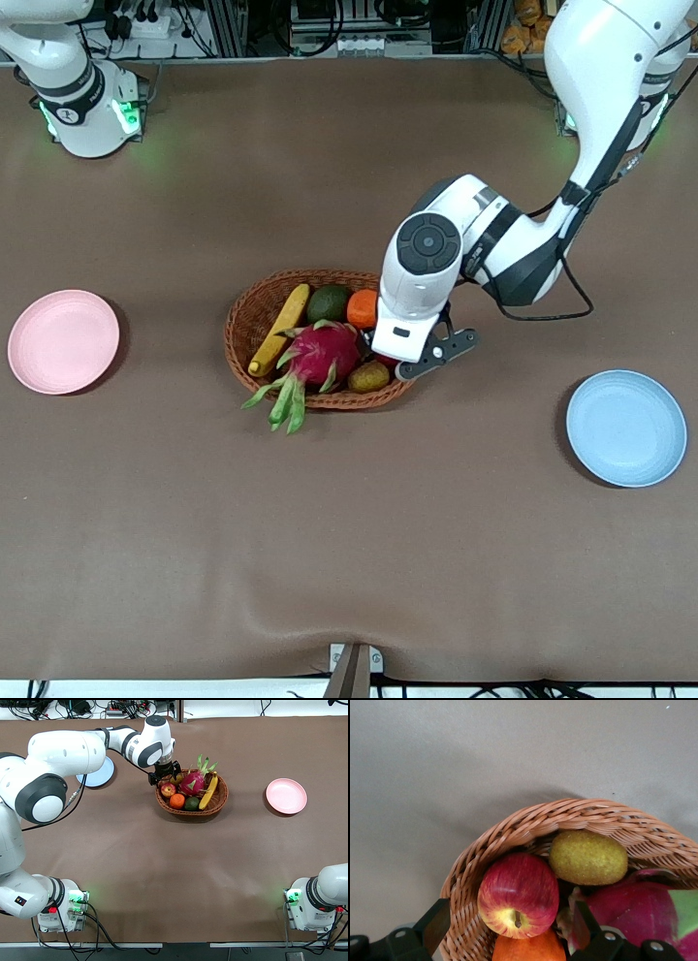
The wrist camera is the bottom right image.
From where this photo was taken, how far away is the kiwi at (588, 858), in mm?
168

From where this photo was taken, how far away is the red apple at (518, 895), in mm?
156

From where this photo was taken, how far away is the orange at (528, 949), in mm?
184

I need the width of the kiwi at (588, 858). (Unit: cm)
4.6

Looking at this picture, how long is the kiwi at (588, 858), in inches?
2.5

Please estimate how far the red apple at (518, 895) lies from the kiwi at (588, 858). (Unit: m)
0.063

